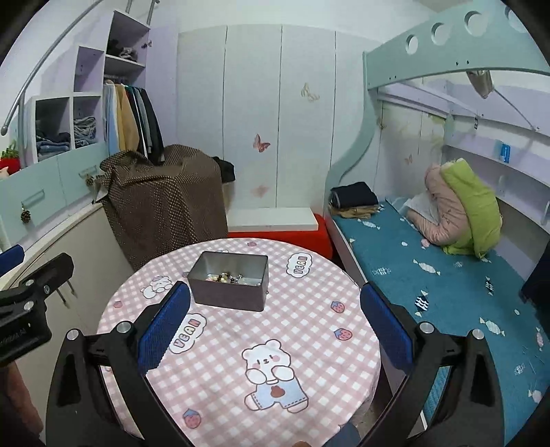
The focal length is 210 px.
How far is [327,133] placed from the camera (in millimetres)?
1401

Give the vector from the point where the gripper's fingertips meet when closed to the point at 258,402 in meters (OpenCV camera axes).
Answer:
(-0.023, 0.208, 0.085)

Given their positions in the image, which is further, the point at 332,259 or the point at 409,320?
the point at 332,259

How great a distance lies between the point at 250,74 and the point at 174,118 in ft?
2.046

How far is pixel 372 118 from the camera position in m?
1.317

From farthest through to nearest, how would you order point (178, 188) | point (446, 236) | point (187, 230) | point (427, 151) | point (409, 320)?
point (427, 151)
point (446, 236)
point (187, 230)
point (178, 188)
point (409, 320)

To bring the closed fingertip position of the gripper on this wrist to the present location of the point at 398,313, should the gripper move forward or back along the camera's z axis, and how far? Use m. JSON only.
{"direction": "back", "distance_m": 0.055}

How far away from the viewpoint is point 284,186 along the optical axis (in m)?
1.573

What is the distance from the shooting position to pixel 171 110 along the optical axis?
1224 millimetres

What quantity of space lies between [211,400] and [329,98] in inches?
64.31

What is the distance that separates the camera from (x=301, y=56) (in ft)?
3.749

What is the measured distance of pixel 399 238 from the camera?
1.125 metres

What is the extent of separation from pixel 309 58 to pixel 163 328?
5.393 feet

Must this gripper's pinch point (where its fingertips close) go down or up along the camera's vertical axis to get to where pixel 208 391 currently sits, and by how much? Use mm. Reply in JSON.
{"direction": "down", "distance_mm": 205}

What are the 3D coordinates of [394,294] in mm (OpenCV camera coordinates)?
(494, 291, 743)

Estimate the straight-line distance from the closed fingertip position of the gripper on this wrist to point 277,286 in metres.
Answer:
0.324

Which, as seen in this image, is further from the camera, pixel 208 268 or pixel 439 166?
pixel 439 166

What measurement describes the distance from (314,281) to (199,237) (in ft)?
2.031

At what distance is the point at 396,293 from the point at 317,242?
0.692 m

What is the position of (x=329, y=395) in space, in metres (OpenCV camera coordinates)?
(0.077, 0.241, 0.217)

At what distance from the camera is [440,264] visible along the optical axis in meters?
0.871

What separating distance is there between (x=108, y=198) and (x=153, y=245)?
0.333 m

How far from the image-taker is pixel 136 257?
956mm

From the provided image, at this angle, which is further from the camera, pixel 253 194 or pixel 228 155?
pixel 253 194

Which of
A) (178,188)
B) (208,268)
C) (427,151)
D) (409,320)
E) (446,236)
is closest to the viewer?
(409,320)

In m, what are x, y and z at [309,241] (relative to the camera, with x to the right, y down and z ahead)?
(0.226, 0.116, 1.368)

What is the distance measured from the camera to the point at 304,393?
0.736 ft
